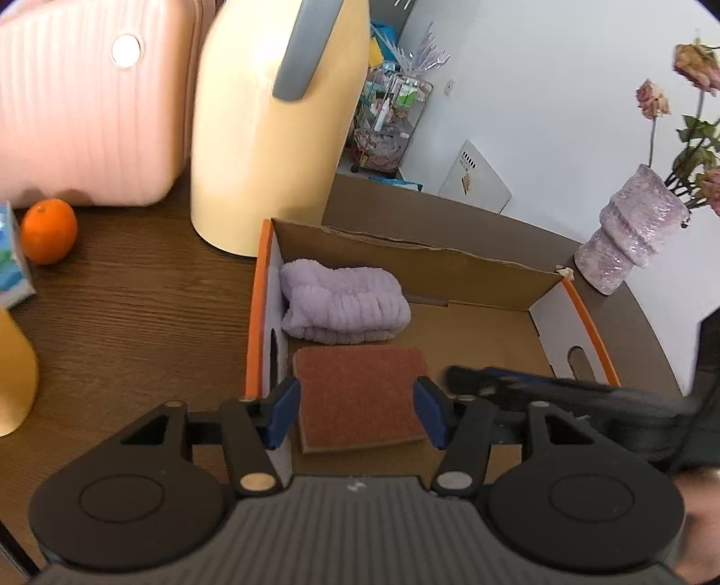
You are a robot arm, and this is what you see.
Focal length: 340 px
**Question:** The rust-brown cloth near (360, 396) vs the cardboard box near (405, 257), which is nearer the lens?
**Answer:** the rust-brown cloth

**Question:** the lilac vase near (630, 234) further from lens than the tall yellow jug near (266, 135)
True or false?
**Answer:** true

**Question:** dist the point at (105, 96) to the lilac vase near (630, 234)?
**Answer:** 70.8 cm

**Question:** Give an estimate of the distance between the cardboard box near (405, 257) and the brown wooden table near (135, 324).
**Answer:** 23.7 cm

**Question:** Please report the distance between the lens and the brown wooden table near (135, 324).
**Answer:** 22.5 cm

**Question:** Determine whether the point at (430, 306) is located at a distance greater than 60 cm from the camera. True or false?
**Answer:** false

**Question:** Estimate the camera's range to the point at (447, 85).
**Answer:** 145.8 cm

